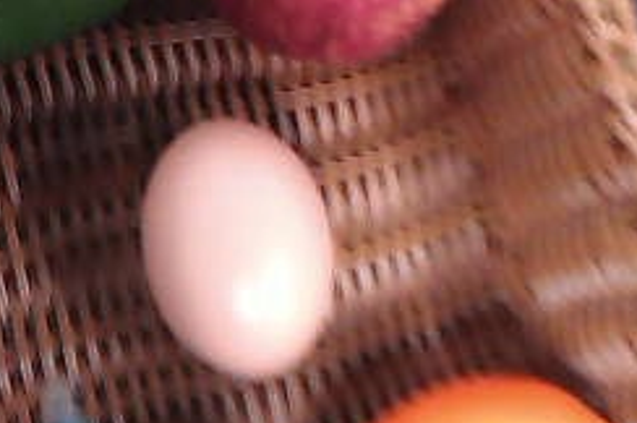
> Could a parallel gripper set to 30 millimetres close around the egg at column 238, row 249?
No
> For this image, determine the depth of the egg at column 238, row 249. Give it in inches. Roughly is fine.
10
